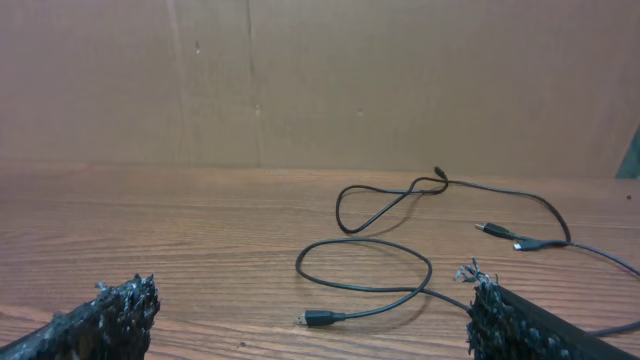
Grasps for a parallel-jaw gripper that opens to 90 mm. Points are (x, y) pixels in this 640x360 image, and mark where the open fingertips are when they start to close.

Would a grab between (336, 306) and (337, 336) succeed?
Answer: Yes

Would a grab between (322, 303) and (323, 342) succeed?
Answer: Yes

